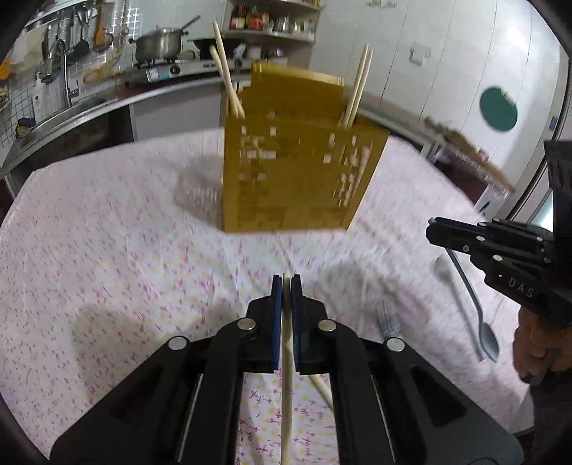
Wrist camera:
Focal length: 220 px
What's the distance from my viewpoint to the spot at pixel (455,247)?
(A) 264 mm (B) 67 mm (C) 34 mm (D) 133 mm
D
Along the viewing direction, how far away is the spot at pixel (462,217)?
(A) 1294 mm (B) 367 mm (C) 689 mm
B
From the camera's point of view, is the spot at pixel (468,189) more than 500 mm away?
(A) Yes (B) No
A
